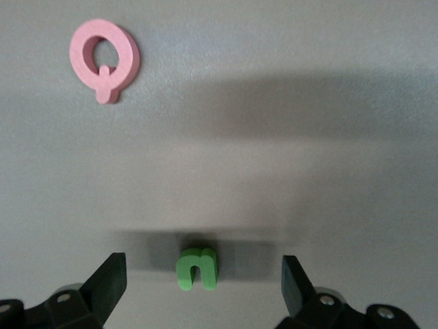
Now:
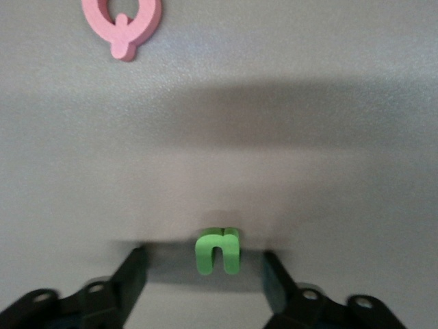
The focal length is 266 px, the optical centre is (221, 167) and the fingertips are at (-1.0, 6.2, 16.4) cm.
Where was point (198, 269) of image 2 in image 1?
[179, 284]
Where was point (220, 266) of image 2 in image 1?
[199, 283]
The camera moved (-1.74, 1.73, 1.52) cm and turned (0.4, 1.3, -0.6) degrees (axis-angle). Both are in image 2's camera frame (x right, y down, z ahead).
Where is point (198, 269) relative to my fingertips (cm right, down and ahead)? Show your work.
Match in image 1: (179, 284)
Lens distortion: small
Without the rotation = (179, 284) rotated by (-0.4, -1.3, 0.6) degrees = (171, 286)
Disparity in x = 171 - 198 = -27 px
Pixels from centre = 171 - 221 = -50 px
Depth = (focal length × move right - pixels from centre × move ahead) / disparity = (266 × (-1.74) - (-50) × 1.52) / (-27) = (-462.84 - (-76)) / (-27) = -386.84 / (-27) = 14.3 cm
Right of the camera = (x - centre x) × depth / focal length = (198 - 221) × 14.3 / 266 = -1.2 cm
Down from the camera = (y - centre y) × depth / focal length = (269 - 167) × 14.3 / 266 = 5.5 cm
From the fingertips = (right, down, depth) - fingertips = (-1.2, 5.5, 14.3) - (-1.0, 6.2, 16.4) = (-0.2, -0.7, -2.1) cm
Is that point where the fingertips would close? yes
